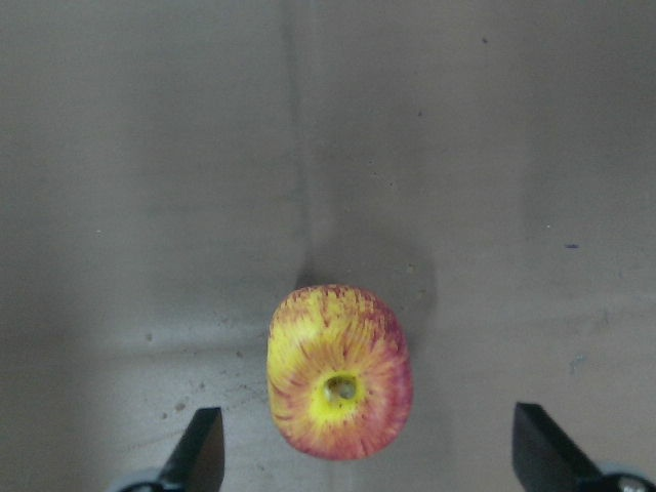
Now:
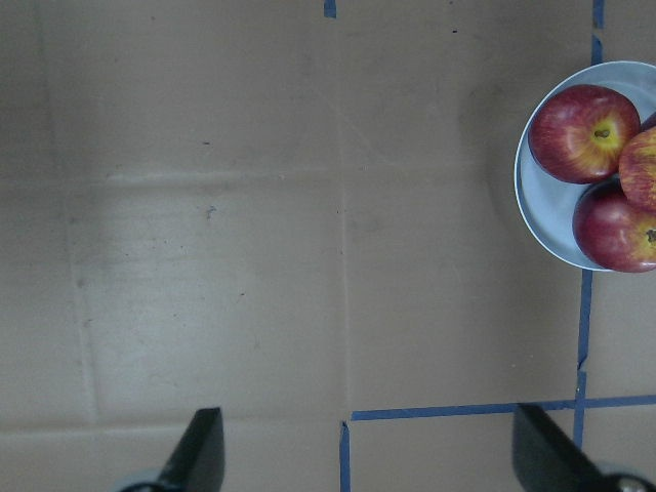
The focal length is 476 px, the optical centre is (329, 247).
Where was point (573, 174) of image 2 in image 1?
out of view
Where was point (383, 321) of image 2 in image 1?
out of view
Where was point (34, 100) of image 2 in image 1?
[282, 187]
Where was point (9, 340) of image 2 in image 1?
out of view
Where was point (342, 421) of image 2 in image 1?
out of view
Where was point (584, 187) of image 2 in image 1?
out of view
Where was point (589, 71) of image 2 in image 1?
out of view
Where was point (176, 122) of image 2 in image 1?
[529, 212]
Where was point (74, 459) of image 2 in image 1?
out of view
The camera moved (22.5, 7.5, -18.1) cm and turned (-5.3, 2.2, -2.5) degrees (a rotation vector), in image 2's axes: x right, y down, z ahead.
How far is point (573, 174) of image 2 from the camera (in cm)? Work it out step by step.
Same point in image 1: out of view, so can't triangulate
Depth by eye ≈ 37.9 cm
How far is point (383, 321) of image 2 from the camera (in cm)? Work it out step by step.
Same point in image 1: out of view, so can't triangulate
Depth by eye ≈ 45.5 cm
